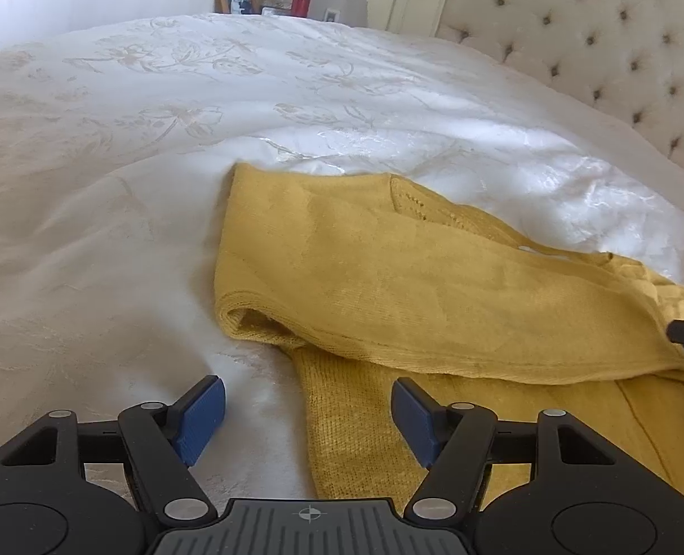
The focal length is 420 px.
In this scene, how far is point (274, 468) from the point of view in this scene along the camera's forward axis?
4.88 inches

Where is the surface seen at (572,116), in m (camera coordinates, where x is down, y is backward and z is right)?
(-0.362, -0.793, 0.523)

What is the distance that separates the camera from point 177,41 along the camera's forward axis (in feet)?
1.486

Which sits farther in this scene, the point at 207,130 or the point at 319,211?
the point at 207,130

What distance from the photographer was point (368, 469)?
0.131 m

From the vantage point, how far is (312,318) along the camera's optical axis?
0.167 m

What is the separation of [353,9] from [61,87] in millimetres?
1381

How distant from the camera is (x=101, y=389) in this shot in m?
0.124

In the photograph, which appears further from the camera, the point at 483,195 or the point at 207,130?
the point at 483,195

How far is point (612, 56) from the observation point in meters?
0.953

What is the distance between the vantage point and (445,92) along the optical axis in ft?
1.935

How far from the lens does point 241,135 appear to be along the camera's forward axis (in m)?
0.289

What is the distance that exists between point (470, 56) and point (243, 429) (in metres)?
1.066

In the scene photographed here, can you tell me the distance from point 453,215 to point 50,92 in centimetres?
36.9

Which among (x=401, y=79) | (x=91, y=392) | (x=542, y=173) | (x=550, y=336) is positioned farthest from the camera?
(x=401, y=79)

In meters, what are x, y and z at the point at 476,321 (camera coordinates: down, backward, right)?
(0.022, -0.202, 0.067)

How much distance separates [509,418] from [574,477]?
111mm
